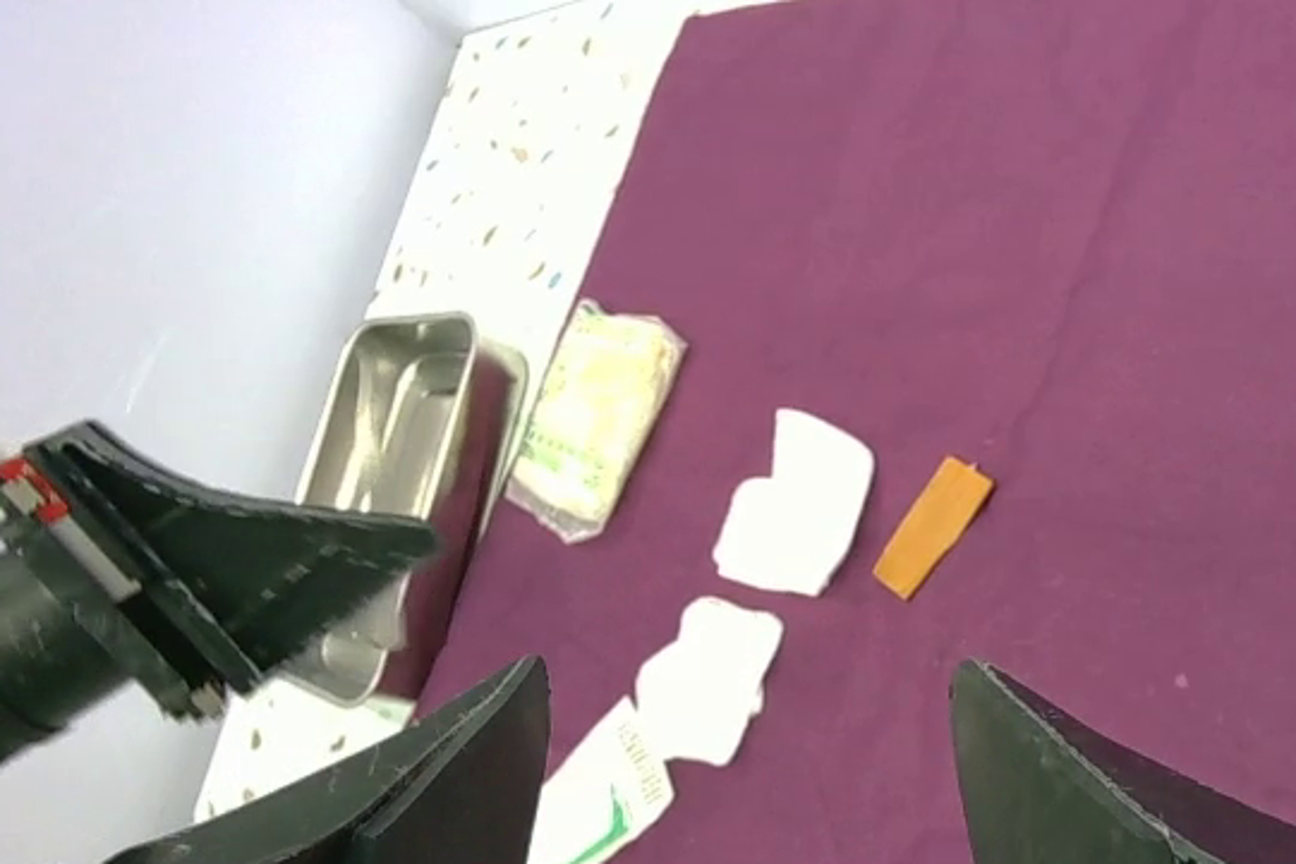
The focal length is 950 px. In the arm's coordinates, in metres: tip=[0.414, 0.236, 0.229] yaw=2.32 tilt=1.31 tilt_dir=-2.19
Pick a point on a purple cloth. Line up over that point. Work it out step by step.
Purple cloth: pixel (1151, 245)
Going straight down, the gripper lands at: (1140, 808)
Gap right in the picture ≈ 0.036 m
Gap up in the picture ≈ 0.200 m
Picture right, in the arm's axes = (cos(yaw), sin(yaw)) = (cos(2.32), sin(2.32)) = (-0.681, 0.732)
Picture up, in the arm's axes = (-sin(yaw), cos(yaw)) = (-0.732, -0.681)
Move = gap right * picture right + gap up * picture up = 0.036 * (-0.681, 0.732) + 0.200 * (-0.732, -0.681) = (-0.171, -0.110) m
Target = tip + move = (0.414, 0.236) + (-0.171, -0.110) = (0.243, 0.126) m
Distance to move = sqrt((-0.171)^2 + (-0.110)^2) = 0.203 m
Already lined up (within 0.02 m)? 0.203 >= 0.02, so no
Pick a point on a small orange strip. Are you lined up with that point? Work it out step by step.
Small orange strip: pixel (954, 496)
Going straight down, the gripper lands at: (1140, 808)
Gap right in the picture ≈ -0.050 m
Gap up in the picture ≈ 0.122 m
Picture right, in the arm's axes = (cos(yaw), sin(yaw)) = (cos(2.32), sin(2.32)) = (-0.681, 0.732)
Picture up, in the arm's axes = (-sin(yaw), cos(yaw)) = (-0.732, -0.681)
Move = gap right * picture right + gap up * picture up = -0.050 * (-0.681, 0.732) + 0.122 * (-0.732, -0.681) = (-0.055, -0.120) m
Target = tip + move = (0.414, 0.236) + (-0.055, -0.120) = (0.359, 0.116) m
Distance to move = sqrt((-0.055)^2 + (-0.120)^2) = 0.132 m
Lined up (within 0.02 m)? 0.132 >= 0.02, so no
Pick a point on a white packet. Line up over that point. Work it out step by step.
White packet: pixel (612, 369)
Going straight down, the gripper lands at: (1140, 808)
Gap right in the picture ≈ -0.218 m
Gap up in the picture ≈ 0.231 m
Picture right, in the arm's axes = (cos(yaw), sin(yaw)) = (cos(2.32), sin(2.32)) = (-0.681, 0.732)
Picture up, in the arm's axes = (-sin(yaw), cos(yaw)) = (-0.732, -0.681)
Move = gap right * picture right + gap up * picture up = -0.218 * (-0.681, 0.732) + 0.231 * (-0.732, -0.681) = (-0.021, -0.317) m
Target = tip + move = (0.414, 0.236) + (-0.021, -0.317) = (0.393, -0.081) m
Distance to move = sqrt((-0.021)^2 + (-0.317)^2) = 0.318 m
Already lined up (within 0.02 m)? 0.318 >= 0.02, so no
